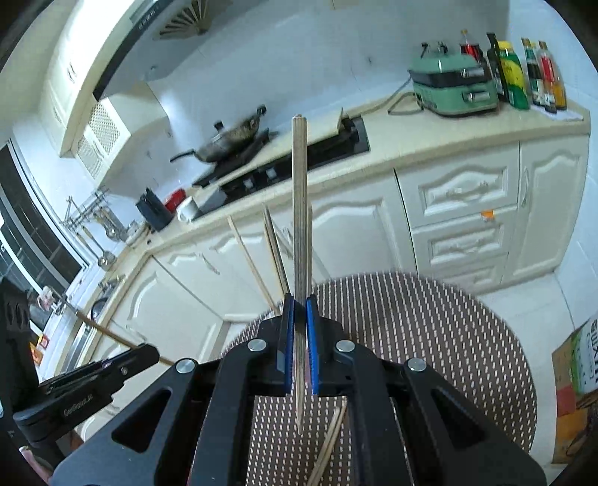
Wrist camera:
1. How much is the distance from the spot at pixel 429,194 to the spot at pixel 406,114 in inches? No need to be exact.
14
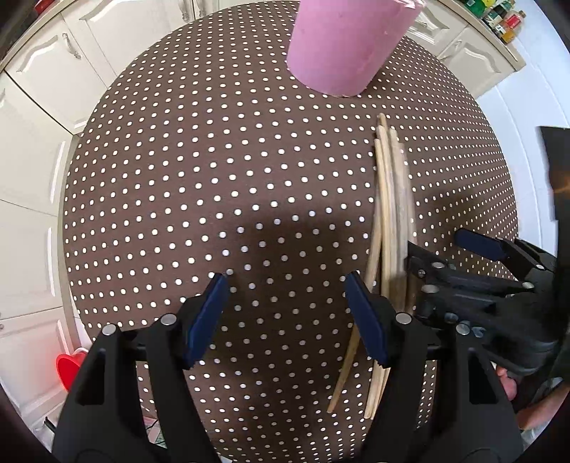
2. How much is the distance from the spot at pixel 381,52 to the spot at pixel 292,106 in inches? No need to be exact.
3
